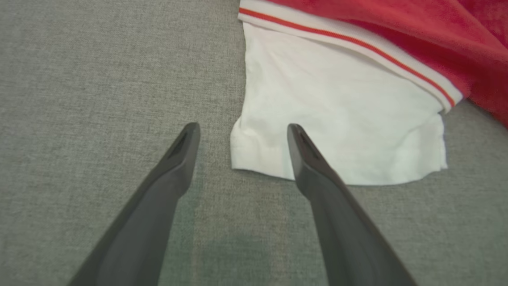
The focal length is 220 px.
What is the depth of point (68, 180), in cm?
10.6
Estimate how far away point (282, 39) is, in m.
0.151
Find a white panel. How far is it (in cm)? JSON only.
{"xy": [335, 111], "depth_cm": 12.7}
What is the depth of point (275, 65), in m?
0.137
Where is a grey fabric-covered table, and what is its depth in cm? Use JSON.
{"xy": [62, 98], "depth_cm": 12.2}
